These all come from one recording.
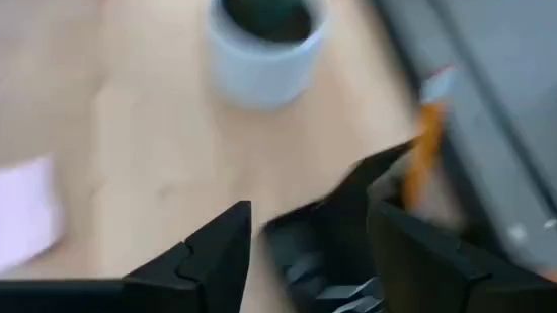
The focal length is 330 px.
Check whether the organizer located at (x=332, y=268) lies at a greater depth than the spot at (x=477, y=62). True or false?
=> false
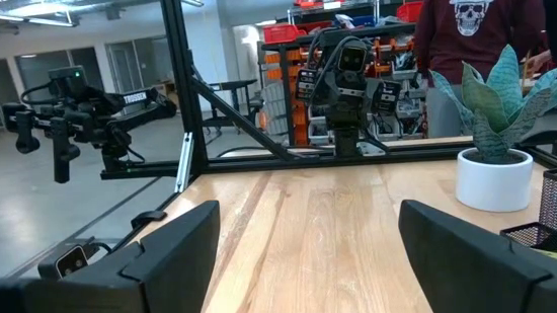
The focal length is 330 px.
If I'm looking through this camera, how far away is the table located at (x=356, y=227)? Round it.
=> 49 cm
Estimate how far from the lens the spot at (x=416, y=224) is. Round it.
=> 9 cm
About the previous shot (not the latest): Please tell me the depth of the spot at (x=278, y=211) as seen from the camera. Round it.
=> 27 cm
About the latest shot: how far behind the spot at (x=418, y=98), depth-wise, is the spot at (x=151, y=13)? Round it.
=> 289 cm
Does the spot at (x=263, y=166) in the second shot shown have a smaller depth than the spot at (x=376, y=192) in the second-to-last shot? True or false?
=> false
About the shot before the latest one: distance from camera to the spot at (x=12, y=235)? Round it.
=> 23 cm
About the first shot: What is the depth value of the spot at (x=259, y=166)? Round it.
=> 29 cm
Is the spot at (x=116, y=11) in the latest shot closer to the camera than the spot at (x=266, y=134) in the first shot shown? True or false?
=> false
